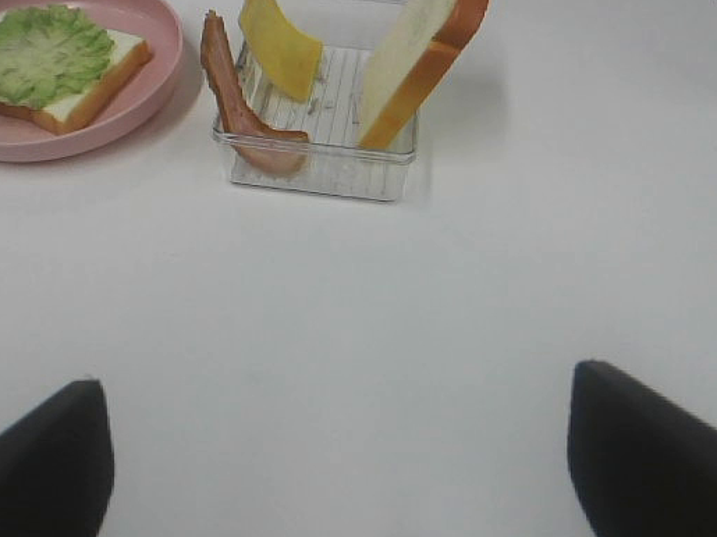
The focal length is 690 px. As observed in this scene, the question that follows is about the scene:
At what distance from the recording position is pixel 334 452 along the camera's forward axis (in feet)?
1.202

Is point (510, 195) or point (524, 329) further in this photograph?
point (510, 195)

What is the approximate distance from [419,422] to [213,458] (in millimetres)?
110

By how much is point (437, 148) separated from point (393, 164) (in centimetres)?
8.2

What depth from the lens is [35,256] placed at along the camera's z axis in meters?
0.428

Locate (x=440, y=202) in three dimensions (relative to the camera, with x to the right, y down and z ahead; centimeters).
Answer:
(5.6, -4.6, 47.8)

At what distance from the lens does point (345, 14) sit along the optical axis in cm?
55.8

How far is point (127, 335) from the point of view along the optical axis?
399 millimetres

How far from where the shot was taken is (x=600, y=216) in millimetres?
480

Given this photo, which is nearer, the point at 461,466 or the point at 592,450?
the point at 592,450

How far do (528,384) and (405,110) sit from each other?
0.620 ft

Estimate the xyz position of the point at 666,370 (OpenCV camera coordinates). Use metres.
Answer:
(0.175, 0.058, 0.411)

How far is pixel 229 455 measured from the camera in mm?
361

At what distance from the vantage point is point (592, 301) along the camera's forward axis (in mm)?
437

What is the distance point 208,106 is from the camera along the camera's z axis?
1.713 ft

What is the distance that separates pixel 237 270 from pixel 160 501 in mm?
144

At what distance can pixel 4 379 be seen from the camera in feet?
1.239

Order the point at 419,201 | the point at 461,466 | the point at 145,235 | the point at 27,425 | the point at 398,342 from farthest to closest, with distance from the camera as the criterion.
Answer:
the point at 419,201
the point at 145,235
the point at 398,342
the point at 461,466
the point at 27,425

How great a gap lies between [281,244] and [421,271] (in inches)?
3.59

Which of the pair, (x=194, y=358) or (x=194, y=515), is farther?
(x=194, y=358)

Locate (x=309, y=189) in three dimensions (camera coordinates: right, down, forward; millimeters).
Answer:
(-33, -54, 473)

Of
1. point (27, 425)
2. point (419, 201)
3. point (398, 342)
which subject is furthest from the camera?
point (419, 201)

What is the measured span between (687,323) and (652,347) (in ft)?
0.102
